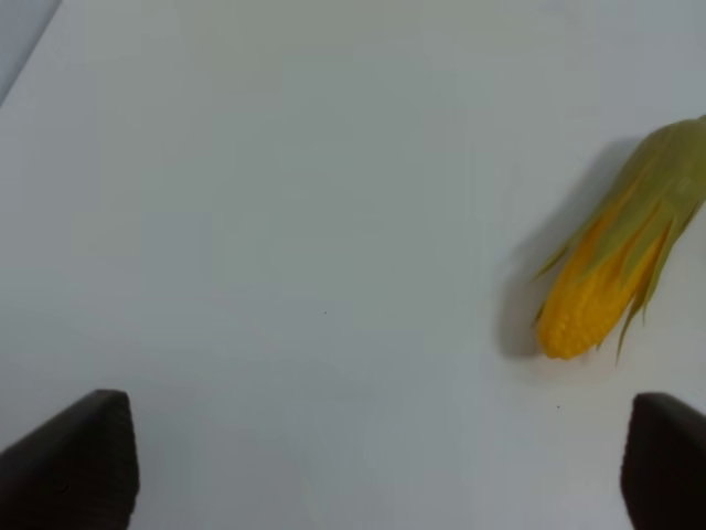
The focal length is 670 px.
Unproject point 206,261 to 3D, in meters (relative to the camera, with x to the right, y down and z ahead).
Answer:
(-0.093, -0.005, 0.411)

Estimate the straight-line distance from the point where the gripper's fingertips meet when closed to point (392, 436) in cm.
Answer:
24.5

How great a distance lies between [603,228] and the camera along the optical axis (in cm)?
36.8

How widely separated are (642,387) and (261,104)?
0.30 metres

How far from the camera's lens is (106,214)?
1.398 ft

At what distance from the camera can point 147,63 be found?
0.49 meters

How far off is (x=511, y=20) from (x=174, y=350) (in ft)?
1.11

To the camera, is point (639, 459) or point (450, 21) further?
point (450, 21)

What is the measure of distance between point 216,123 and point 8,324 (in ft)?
0.60

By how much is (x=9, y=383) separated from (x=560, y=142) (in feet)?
1.21

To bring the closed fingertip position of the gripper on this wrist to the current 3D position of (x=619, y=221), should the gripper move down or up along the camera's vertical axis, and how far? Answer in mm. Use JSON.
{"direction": "up", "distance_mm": 56}

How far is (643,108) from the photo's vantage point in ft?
1.52

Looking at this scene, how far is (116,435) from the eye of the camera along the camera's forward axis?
11.4cm

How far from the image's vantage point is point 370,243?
0.42 meters

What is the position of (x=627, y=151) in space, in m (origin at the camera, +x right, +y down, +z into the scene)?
(0.178, -0.078, 0.449)

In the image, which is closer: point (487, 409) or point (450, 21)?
point (487, 409)

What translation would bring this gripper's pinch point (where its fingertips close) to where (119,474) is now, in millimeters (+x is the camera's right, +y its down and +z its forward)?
(-44, 5, -8)

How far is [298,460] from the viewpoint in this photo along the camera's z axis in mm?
352

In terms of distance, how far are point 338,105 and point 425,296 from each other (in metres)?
0.16

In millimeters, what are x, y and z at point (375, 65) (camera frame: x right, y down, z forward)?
(12, -146, 482)

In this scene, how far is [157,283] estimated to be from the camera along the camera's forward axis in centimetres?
40.2

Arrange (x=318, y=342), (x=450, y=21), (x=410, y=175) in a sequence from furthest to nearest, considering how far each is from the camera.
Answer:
(x=450, y=21) → (x=410, y=175) → (x=318, y=342)

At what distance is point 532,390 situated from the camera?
1.237 feet

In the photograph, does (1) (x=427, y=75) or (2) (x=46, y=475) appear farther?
(1) (x=427, y=75)

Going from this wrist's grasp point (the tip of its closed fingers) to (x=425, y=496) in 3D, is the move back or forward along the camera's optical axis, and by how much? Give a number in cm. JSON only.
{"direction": "forward", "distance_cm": 22.1}

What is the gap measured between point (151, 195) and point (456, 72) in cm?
22.7

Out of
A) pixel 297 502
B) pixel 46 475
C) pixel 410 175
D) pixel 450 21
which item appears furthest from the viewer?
pixel 450 21
